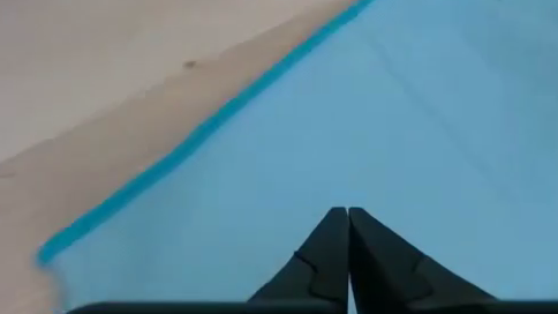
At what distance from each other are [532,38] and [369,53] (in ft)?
0.383

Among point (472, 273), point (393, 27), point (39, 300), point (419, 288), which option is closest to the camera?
point (419, 288)

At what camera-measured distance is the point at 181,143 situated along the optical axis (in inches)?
6.74

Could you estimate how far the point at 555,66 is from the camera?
22.2 cm

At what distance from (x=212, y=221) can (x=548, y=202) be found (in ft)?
0.618

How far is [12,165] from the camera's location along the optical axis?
158mm

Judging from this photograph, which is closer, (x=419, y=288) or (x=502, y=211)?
(x=419, y=288)

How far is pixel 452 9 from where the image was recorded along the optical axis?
0.215 meters

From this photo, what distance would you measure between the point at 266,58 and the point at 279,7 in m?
0.030

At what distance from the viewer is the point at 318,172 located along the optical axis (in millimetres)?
180

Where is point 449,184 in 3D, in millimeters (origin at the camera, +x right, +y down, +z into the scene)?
(91, 14, 192)

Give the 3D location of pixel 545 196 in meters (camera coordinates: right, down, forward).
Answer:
(0.155, 0.023, 0.202)

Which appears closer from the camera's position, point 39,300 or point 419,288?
point 419,288

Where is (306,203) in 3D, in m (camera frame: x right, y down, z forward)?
(0.013, 0.022, 0.176)

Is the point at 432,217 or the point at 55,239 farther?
the point at 432,217

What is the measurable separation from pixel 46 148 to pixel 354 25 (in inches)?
6.17

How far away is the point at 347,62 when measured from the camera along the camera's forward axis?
19.5cm

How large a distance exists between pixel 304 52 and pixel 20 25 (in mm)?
125

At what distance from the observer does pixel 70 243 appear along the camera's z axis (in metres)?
0.156

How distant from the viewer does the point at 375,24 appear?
0.203 meters

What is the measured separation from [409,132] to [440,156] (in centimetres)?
2.2

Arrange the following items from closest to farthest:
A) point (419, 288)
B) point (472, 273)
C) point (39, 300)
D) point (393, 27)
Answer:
point (419, 288) < point (39, 300) < point (472, 273) < point (393, 27)

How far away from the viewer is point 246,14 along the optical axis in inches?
7.47
